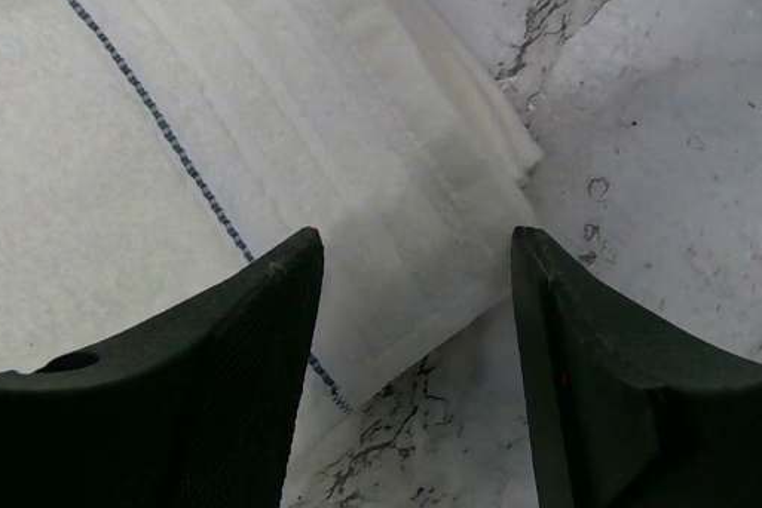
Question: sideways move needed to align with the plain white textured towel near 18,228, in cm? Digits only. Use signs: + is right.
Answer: -11.0

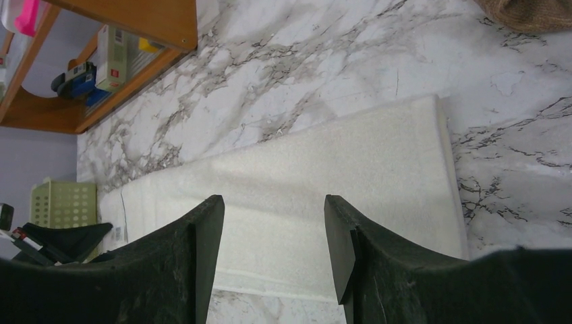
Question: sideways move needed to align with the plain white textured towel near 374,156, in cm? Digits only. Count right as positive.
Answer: 7.6

